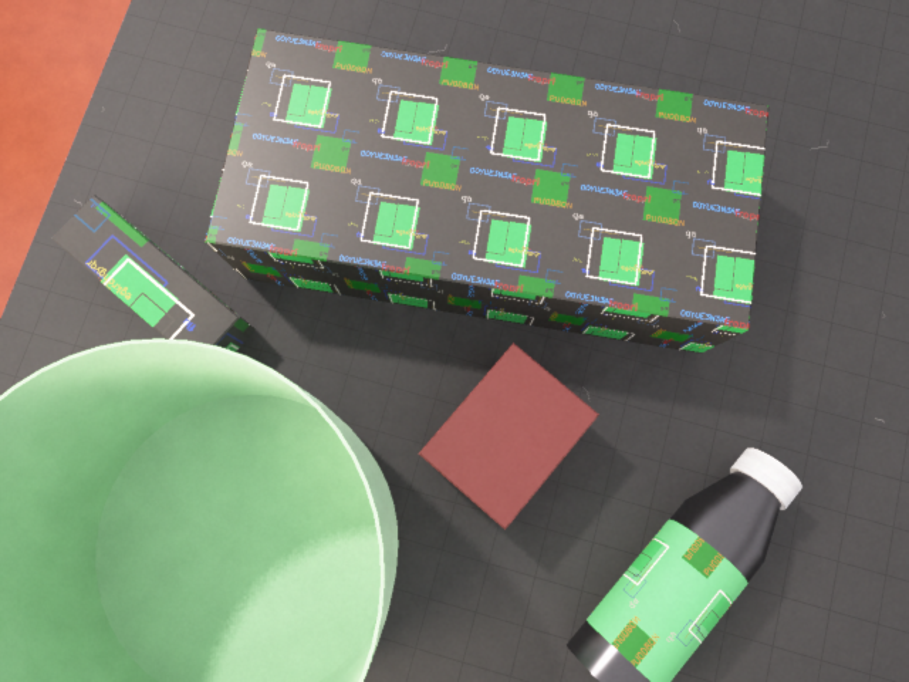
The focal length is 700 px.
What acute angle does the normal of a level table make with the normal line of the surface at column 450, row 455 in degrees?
Around 0 deg.
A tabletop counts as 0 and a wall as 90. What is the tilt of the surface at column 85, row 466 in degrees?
Around 86 deg.
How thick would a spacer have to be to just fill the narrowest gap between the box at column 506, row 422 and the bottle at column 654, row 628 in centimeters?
Around 5.8 centimetres.
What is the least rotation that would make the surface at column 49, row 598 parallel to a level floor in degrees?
Around 87 deg.
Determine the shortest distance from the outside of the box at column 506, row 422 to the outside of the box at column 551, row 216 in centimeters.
Around 1.9 centimetres.
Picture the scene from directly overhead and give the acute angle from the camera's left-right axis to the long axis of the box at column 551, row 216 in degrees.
Around 10 deg.
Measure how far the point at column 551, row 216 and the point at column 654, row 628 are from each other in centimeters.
Around 18.9 centimetres.
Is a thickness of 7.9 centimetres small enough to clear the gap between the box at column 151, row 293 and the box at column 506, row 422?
Yes.
